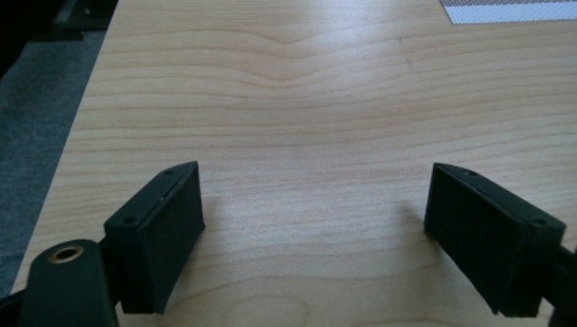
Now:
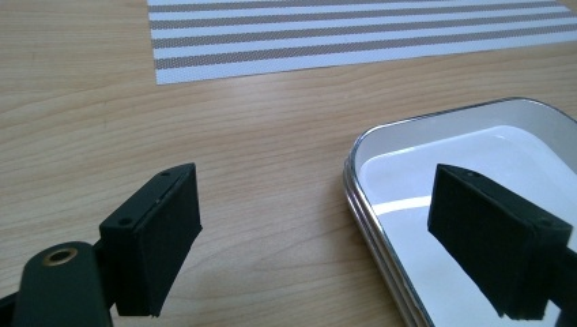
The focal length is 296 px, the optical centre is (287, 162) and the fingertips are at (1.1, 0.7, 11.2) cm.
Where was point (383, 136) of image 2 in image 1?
out of view
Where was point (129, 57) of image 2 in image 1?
out of view
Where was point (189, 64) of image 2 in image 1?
[483, 3]
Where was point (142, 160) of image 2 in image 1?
[469, 111]
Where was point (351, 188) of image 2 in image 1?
out of view
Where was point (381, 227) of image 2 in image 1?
out of view
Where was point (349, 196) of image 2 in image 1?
out of view
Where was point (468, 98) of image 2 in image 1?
out of view
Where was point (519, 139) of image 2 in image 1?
out of view
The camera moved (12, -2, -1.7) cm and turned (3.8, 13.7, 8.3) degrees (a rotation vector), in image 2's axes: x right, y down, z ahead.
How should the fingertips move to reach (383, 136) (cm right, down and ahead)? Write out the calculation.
Match in image 1: out of view, so can't triangulate
Depth ≈ 16.1 cm
Right of the camera = (x − centre x) × depth / focal length = (383 − 287) × 16.1 / 296 = 5.2 cm
Down from the camera = (y − centre y) × depth / focal length = (136 − 162) × 16.1 / 296 = -1.4 cm
Offset = (right, down, depth) − fingertips = (5.2, -1.4, 16.1) − (1.1, 0.7, 11.2) = (4.1, -2.1, 4.9) cm
Between the fingers? no
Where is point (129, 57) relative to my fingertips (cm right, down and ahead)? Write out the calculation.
Match in image 1: out of view, so can't triangulate
Depth ≈ 19.9 cm
Right of the camera = (x − centre x) × depth / focal length = (129 − 287) × 19.9 / 296 = -10.6 cm
Down from the camera = (y − centre y) × depth / focal length = (57 − 162) × 19.9 / 296 = -7.1 cm
Offset = (right, down, depth) − fingertips = (-10.6, -7.1, 19.9) − (1.1, 0.7, 11.2) = (-11.7, -7.8, 8.7) cm
Between the fingers? no
